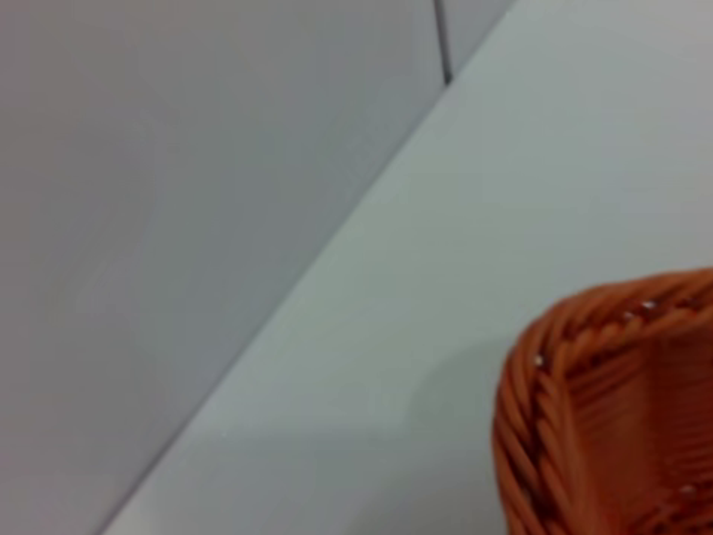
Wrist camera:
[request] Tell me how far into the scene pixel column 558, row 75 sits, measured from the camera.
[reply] Roughly 462 millimeters.
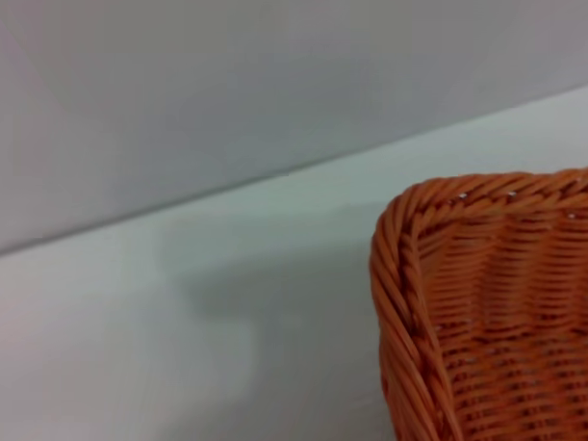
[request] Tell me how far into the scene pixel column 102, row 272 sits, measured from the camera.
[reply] Roughly 352 millimeters.
